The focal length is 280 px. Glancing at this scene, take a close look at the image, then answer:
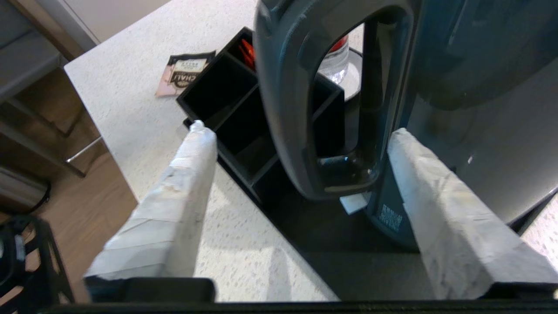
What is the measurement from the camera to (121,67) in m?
0.51

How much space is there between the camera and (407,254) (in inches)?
9.54

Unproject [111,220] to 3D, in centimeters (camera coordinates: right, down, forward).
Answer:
(-76.7, 28.9, 126.2)

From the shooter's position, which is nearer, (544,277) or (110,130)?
(544,277)

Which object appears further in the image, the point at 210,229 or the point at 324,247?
the point at 210,229

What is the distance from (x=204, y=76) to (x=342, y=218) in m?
0.23

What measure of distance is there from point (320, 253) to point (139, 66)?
1.474 feet

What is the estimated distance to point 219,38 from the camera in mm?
489

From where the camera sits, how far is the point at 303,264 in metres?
0.27

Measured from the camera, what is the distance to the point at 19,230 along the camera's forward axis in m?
0.38

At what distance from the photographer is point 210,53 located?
467mm

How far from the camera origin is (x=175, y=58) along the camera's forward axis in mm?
482

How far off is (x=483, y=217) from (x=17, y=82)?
1.54 m

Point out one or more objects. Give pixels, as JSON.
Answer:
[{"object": "loop handle", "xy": [283, 109]}]

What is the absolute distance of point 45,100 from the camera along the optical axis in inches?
71.94

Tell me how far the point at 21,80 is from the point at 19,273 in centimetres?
114.2

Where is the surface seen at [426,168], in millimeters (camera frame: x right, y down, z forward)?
(51, 4, 98)

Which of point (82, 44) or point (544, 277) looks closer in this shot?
point (544, 277)
